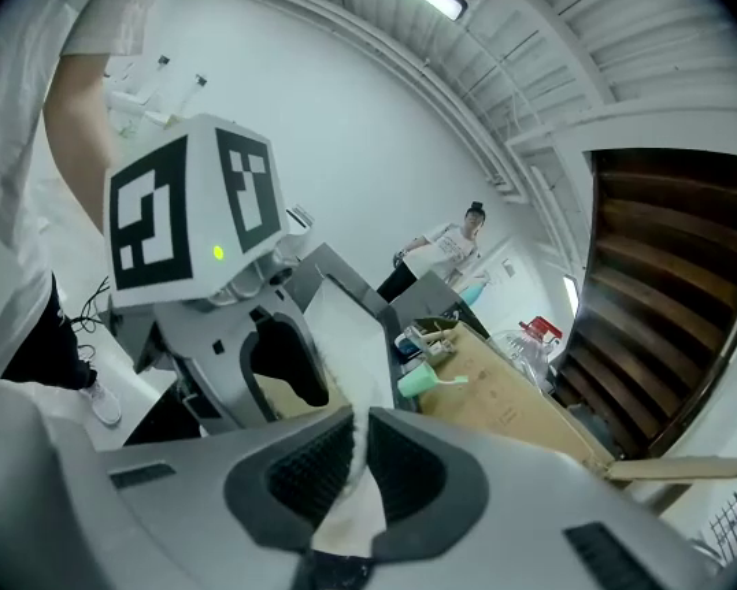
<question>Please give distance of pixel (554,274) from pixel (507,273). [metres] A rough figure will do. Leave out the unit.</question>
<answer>0.91</answer>
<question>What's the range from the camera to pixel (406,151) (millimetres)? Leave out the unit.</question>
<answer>2133</answer>
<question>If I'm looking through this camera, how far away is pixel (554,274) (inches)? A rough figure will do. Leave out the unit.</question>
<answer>103</answer>
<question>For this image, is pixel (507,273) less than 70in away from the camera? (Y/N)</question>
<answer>N</answer>
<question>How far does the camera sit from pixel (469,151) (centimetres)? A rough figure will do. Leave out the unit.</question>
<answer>211</answer>
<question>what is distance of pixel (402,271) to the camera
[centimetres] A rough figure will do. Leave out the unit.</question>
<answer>195</answer>
